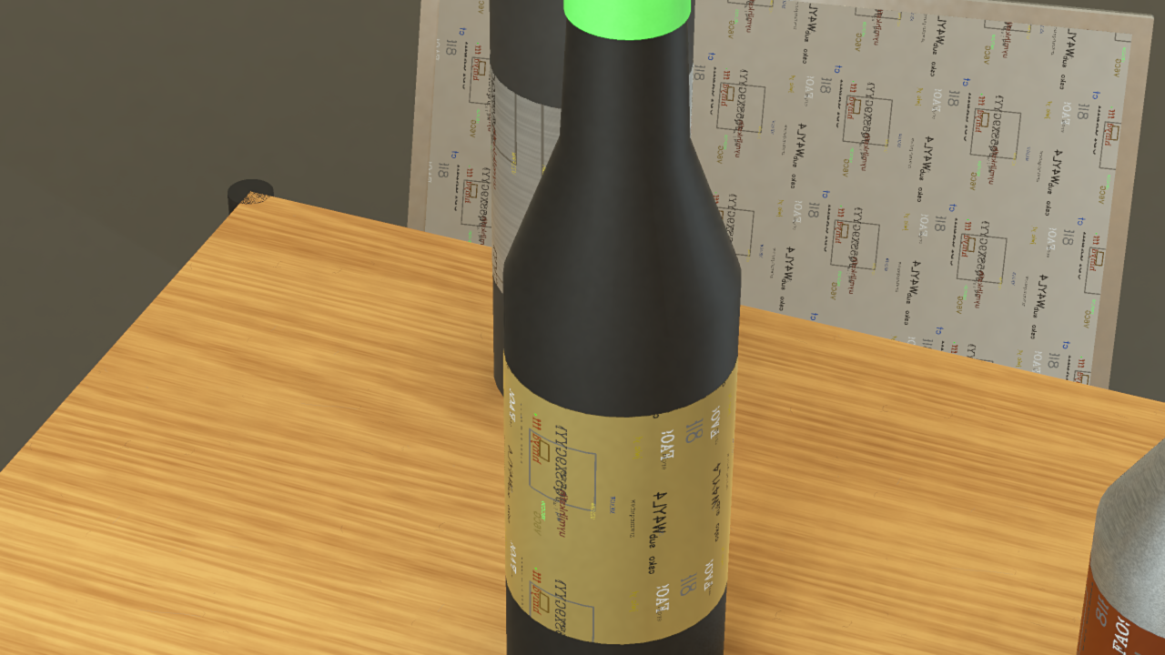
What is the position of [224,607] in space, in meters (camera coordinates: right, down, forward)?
(-0.102, 0.080, 0.851)

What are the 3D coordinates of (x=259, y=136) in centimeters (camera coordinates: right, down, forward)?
(-18.0, -10.7, 166.2)

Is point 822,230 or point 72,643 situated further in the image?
point 822,230

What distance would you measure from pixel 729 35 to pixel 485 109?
12.3 centimetres

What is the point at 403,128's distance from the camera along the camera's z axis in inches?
65.74

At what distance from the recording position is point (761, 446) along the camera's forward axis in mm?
913

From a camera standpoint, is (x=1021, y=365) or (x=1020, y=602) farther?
(x=1021, y=365)

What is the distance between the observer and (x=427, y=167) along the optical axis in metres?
1.438

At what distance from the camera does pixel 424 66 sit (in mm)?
1427

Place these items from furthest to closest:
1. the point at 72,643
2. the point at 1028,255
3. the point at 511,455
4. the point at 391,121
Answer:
1. the point at 391,121
2. the point at 1028,255
3. the point at 72,643
4. the point at 511,455

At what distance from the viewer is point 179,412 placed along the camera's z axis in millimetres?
925

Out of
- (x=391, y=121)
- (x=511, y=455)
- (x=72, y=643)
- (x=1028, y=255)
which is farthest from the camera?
(x=391, y=121)

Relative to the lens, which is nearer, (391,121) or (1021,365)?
(1021,365)

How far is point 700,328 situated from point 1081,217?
2.280 ft

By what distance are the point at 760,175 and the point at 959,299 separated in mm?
111

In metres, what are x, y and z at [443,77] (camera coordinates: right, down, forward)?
(-0.067, -0.120, 1.426)

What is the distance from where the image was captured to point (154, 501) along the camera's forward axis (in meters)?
0.889

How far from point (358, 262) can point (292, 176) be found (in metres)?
0.646

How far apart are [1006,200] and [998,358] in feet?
0.252

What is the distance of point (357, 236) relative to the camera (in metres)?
1.005

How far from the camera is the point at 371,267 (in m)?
0.990

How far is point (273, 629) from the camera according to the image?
843 millimetres

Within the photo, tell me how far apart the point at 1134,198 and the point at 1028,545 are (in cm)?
77.2
